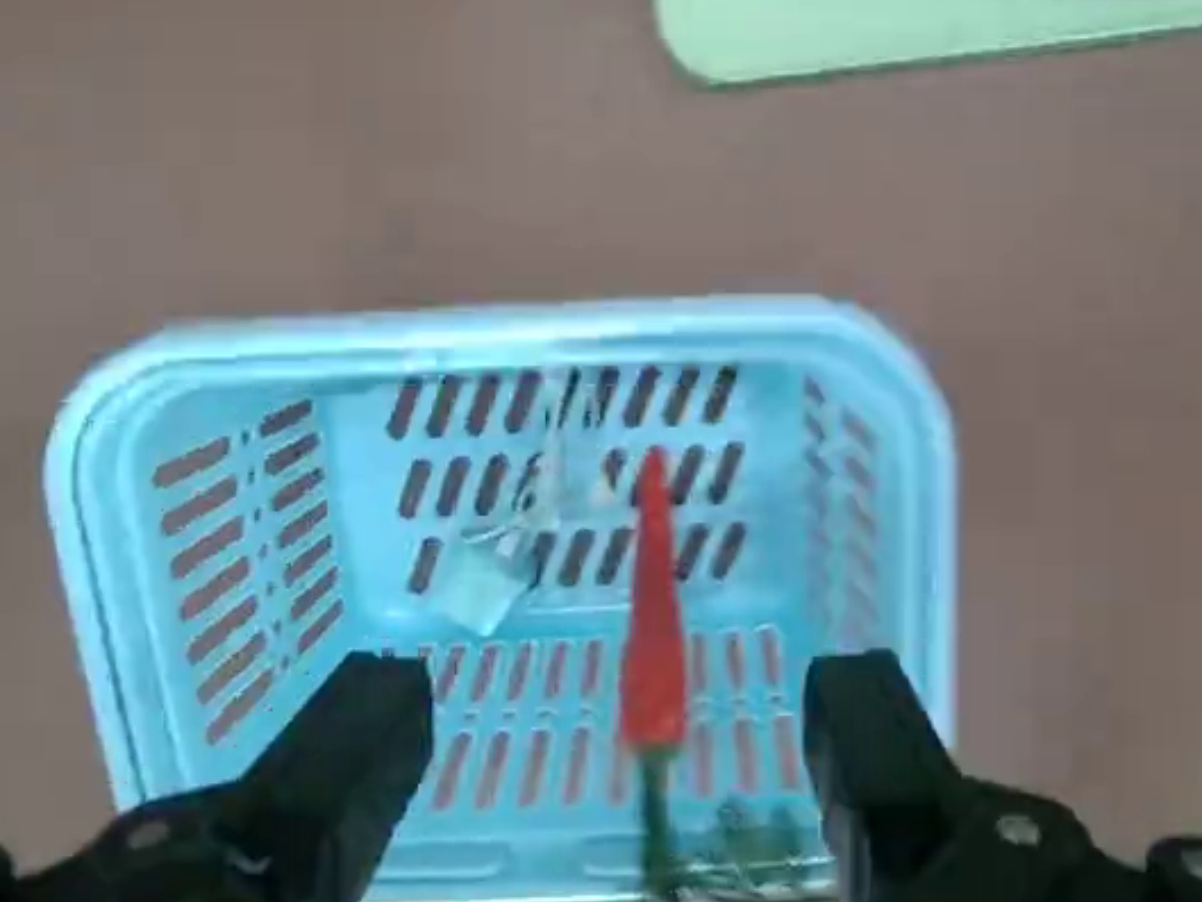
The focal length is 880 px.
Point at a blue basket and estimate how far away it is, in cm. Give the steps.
Location: (512, 328)
Edge pixels: (74, 622), (955, 588)
Apparent size = √((955 - 74)² + (622 - 588)²) = 882 px
Real size ≈ 32.6 cm
Distance from the camera = focal length · real size / apparent size = 880 · 32.6 / 882 = 32.5 cm
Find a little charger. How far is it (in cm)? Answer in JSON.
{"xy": [489, 580], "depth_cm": 47.8}
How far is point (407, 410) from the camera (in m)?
0.48
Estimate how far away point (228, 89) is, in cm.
44.9
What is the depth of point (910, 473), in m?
0.31
